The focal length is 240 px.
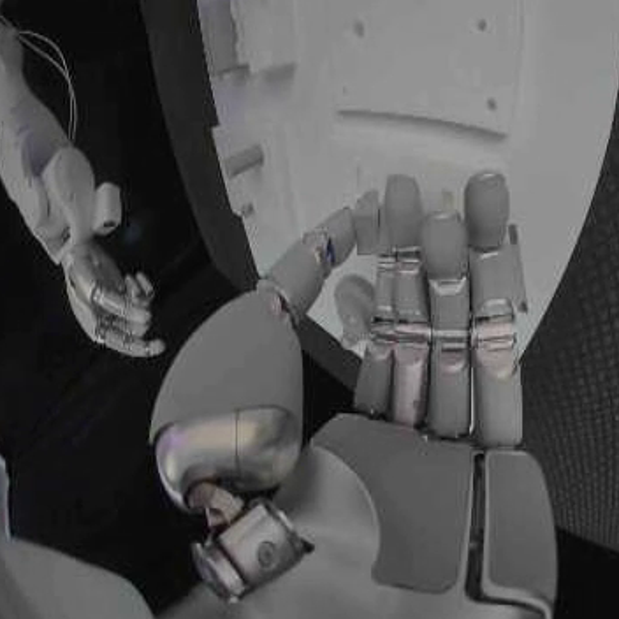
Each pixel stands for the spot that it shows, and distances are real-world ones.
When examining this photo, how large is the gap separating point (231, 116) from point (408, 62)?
23.0 cm

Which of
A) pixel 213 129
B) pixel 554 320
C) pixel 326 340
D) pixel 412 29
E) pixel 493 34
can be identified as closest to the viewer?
pixel 493 34

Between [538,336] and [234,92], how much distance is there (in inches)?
13.13

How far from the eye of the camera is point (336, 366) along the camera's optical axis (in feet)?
1.269

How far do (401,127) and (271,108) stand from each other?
13.0 centimetres

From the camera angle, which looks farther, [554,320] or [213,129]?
[213,129]

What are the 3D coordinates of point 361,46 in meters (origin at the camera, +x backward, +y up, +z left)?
(-0.100, 0.117, -0.025)

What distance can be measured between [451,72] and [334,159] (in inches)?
3.88

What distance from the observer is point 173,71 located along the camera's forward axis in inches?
12.40

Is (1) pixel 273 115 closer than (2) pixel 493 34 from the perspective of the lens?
No

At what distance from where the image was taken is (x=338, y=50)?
11.1 cm

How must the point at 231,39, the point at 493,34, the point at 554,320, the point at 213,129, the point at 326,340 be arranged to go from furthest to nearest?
the point at 326,340 → the point at 213,129 → the point at 231,39 → the point at 554,320 → the point at 493,34

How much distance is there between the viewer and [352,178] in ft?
0.521

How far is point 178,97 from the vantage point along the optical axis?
350mm

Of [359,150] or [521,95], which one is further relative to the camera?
[359,150]

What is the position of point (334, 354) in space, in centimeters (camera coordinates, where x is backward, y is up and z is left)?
(-36.8, -5.5, -3.8)

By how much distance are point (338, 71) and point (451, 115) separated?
7.5cm

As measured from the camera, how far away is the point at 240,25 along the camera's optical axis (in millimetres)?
150

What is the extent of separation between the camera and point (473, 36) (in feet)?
0.195

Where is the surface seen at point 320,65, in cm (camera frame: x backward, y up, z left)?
(-13.2, 13.3, -0.3)

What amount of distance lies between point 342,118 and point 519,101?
11.2cm

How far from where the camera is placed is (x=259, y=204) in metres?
0.270

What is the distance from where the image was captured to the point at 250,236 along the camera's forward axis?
0.376 meters
